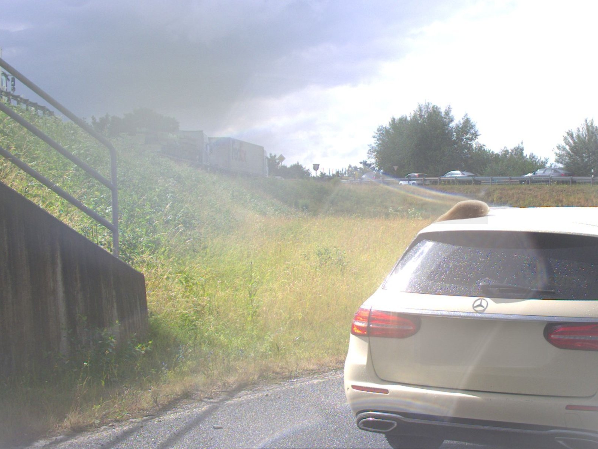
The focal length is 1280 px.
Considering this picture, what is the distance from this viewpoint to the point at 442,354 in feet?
21.1

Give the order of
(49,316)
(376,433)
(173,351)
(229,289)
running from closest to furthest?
(376,433), (49,316), (173,351), (229,289)

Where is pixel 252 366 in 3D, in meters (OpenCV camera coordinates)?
(-0.43, 1.31, 11.87)

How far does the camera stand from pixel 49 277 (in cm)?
1165

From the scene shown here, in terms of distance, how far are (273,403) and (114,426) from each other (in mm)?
1515

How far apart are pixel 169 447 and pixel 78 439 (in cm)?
62

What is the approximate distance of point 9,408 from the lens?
30.0 feet

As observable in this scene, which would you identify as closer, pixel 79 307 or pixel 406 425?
pixel 406 425

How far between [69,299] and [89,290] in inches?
10.0

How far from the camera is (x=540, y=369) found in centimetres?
620

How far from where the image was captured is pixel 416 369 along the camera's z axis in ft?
21.3

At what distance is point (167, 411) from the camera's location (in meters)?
9.26

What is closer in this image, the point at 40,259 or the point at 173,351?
the point at 40,259

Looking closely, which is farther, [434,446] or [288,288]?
[288,288]

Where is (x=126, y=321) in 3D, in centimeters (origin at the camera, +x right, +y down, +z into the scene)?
(-168, 94, 1255)

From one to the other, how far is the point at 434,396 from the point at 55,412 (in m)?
3.61

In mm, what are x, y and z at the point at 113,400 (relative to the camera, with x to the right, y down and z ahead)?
(-1423, 1333, 9824)

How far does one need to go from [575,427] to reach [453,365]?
27.3 inches

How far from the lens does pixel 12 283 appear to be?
11.3 meters

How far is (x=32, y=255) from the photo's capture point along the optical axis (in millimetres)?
11509

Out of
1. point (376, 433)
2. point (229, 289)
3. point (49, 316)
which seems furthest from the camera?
point (229, 289)

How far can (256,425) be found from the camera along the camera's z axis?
8.62 metres

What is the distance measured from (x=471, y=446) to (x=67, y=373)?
6032 millimetres
